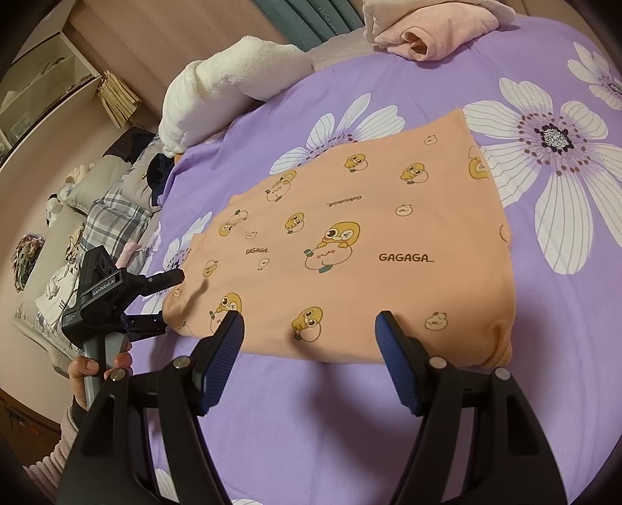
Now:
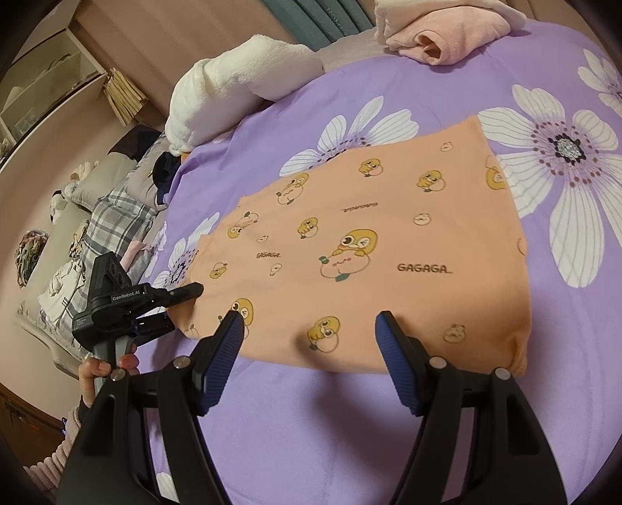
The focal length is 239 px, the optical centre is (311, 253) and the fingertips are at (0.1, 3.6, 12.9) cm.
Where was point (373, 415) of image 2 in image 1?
[367, 412]
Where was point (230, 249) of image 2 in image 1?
[221, 246]
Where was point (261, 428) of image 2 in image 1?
[254, 423]
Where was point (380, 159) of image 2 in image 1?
[365, 154]
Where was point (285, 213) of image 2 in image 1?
[273, 209]
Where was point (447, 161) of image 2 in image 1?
[430, 154]
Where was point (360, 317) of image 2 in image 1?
[343, 307]
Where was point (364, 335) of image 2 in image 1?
[348, 324]
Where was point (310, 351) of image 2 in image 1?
[296, 341]
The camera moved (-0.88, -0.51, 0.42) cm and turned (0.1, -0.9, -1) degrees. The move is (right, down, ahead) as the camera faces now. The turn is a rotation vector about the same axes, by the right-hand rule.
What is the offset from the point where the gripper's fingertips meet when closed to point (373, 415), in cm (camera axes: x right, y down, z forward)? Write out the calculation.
In image 1: (367, 412)
Lens distortion: too large to triangulate
Estimated depth ≈ 11.3 cm
Right of the camera ≈ 3.6 cm
Down from the camera ≈ 9.5 cm
From the fingertips = (right, down, depth) − fingertips = (3.6, 9.5, 11.3) − (0.1, 3.6, 12.9) = (3.5, 5.9, -1.6) cm
Between the fingers? no
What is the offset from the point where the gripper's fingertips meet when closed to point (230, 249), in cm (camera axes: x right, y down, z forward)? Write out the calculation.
In image 1: (221, 246)
Lens distortion: small
Corrected for the turn = (221, 246) rotated by (-0.1, 0.9, 1) degrees = (225, 245)
Parallax in x = 225 − 230 = -5 px, too small to triangulate
Estimated depth ≈ 28.7 cm
Right of the camera ≈ -10.2 cm
Down from the camera ≈ -0.6 cm
From the fingertips = (right, down, depth) − fingertips = (-10.2, -0.6, 28.7) − (0.1, 3.6, 12.9) = (-10.3, -4.2, 15.8) cm
Between the fingers? no
